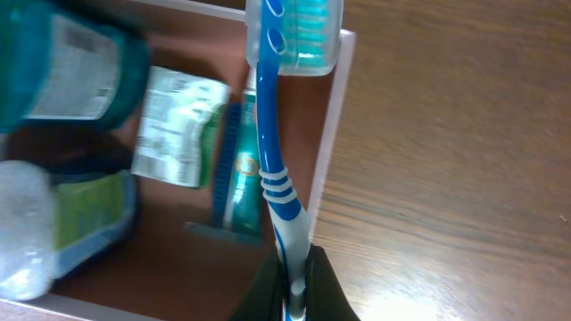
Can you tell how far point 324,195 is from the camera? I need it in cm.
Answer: 24.8 cm
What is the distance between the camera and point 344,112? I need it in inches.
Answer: 9.4 in
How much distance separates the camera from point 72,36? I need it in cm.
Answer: 16.0 cm
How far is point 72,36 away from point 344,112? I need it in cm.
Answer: 18.9 cm
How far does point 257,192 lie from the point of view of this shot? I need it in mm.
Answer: 232 mm
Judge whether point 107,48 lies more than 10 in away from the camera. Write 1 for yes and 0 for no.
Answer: 0
